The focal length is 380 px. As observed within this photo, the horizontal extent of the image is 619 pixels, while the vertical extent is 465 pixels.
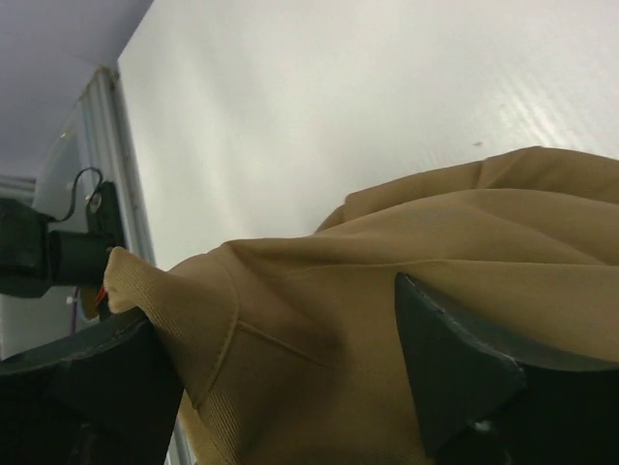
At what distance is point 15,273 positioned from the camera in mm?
357

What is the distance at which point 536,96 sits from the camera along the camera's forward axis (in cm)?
18.9

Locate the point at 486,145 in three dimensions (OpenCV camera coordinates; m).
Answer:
(0.093, -0.047, 0.201)

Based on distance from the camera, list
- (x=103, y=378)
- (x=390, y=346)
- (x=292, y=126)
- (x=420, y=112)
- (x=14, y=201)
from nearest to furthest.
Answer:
(x=103, y=378), (x=390, y=346), (x=420, y=112), (x=292, y=126), (x=14, y=201)

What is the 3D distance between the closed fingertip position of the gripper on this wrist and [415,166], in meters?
0.12

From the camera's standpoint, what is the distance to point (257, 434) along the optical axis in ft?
0.39

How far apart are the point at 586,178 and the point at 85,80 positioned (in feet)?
2.13

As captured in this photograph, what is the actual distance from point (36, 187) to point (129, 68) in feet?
1.19

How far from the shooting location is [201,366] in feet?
0.37

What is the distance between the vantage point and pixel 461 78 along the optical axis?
8.41 inches

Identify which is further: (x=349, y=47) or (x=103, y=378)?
(x=349, y=47)

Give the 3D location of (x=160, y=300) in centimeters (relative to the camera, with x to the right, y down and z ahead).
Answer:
(-4.4, 1.9, 11.1)

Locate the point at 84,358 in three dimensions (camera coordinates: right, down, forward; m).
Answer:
(-0.044, 0.024, 0.074)

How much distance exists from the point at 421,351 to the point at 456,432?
0.03 metres

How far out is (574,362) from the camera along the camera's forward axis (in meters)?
0.06

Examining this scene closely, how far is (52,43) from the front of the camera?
508 millimetres

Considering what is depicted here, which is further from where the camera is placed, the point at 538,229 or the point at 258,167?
the point at 258,167

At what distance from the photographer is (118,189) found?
0.47 metres

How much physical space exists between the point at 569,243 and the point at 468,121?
0.300 feet

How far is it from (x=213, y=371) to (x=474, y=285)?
0.292ft

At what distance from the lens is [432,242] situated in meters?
0.14

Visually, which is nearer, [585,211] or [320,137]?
[585,211]

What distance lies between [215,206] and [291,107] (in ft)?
0.37

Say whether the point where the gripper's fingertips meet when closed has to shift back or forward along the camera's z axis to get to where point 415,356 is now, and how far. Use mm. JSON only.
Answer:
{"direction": "back", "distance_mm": 27}

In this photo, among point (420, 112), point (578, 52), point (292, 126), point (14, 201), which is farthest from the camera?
point (14, 201)

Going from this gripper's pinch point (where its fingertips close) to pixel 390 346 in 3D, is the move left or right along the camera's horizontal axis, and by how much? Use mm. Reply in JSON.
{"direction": "right", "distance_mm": 33}

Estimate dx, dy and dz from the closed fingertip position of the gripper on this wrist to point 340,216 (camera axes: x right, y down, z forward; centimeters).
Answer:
(2.3, -3.1, 8.9)
